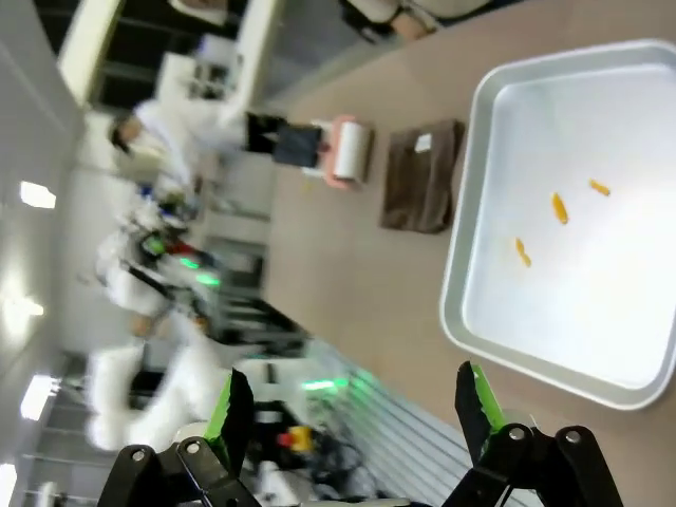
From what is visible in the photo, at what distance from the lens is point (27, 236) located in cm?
313.5

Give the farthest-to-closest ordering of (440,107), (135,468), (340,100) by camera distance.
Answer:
(340,100), (440,107), (135,468)

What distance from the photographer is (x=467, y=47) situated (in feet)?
1.653

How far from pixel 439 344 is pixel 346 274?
27.5 centimetres

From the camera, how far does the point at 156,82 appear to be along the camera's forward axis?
4214mm

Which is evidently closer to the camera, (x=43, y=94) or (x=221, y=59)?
(x=43, y=94)

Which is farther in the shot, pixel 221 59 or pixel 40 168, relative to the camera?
pixel 221 59

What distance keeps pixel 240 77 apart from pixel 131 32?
3.558 metres

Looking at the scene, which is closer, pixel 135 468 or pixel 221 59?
pixel 135 468

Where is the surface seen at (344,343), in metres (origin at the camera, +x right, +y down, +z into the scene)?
(0.013, 0.156, 0.717)

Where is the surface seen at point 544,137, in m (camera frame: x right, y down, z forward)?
(0.239, -0.143, 0.388)

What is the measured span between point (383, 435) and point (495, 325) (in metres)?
0.489

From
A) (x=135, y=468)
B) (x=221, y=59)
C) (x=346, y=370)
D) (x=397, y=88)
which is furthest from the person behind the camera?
(x=221, y=59)

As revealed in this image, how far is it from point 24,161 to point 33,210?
68.8 cm

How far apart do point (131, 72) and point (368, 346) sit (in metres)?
5.012

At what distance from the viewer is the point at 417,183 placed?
0.567m

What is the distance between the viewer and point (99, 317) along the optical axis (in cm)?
449.5

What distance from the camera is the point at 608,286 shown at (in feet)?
1.017

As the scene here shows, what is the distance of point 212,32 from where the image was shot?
428.9 centimetres

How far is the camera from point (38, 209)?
3381 mm

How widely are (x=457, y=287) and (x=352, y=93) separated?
1.730 ft

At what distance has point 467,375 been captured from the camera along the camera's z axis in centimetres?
12.3

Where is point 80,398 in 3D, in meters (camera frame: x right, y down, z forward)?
(-3.346, 1.790, 4.004)
